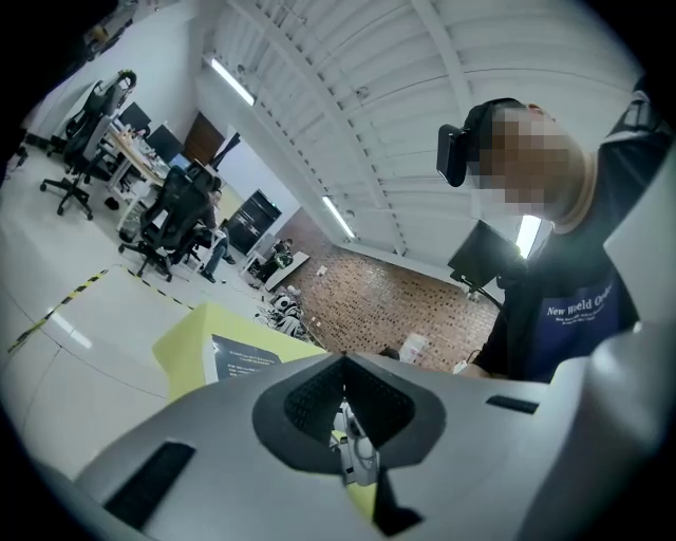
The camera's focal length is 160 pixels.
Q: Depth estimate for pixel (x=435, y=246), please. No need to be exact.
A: 2.7 meters
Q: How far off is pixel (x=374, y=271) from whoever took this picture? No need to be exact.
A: 3.6 meters
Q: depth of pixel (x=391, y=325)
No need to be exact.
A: 2.7 meters
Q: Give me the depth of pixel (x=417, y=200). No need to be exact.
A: 2.1 meters
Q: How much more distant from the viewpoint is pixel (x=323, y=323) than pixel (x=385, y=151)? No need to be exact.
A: 1.6 meters
